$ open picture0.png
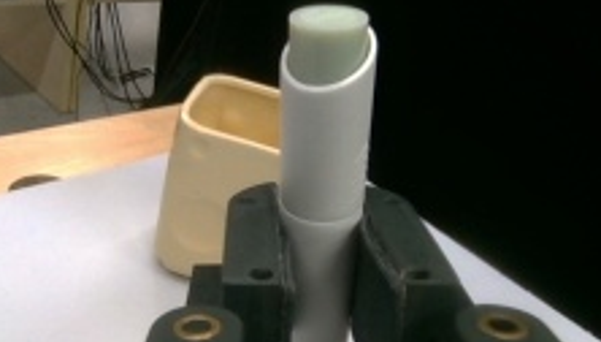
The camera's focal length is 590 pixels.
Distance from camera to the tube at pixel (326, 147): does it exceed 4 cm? Yes
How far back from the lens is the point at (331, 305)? Approx. 10.0 cm
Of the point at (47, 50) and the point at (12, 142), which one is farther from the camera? The point at (47, 50)
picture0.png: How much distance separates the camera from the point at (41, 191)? Approx. 40.0 cm
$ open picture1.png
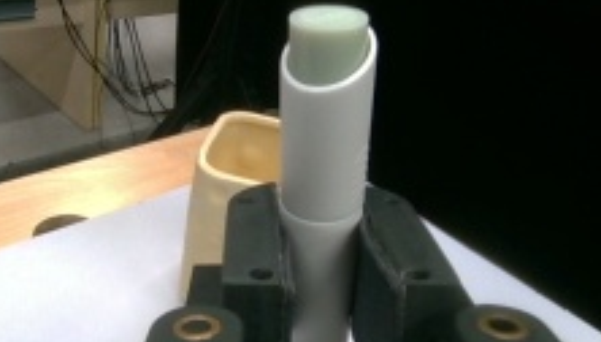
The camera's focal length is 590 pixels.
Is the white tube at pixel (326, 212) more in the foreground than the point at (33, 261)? Yes
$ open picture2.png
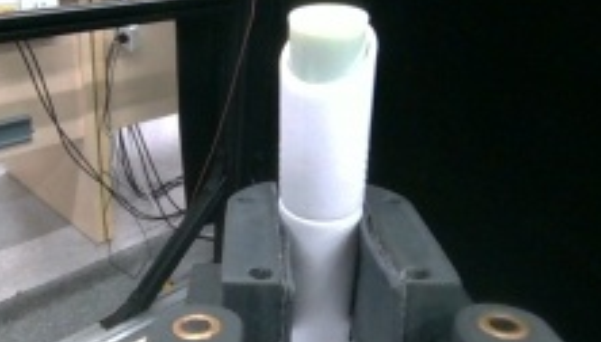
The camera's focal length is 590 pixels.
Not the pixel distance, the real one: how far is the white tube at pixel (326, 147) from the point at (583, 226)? Approx. 99.9 cm
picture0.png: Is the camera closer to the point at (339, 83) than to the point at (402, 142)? Yes
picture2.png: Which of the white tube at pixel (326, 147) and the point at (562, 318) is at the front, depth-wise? The white tube at pixel (326, 147)
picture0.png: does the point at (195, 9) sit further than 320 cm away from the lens No
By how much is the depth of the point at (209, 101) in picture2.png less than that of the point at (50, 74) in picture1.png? 44.7 cm
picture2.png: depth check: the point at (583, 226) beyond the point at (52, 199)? No
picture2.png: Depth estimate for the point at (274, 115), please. Approx. 129.4 cm
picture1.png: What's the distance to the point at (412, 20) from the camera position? Approx. 122.7 cm
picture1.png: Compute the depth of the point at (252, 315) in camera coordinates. Approx. 7.7 cm
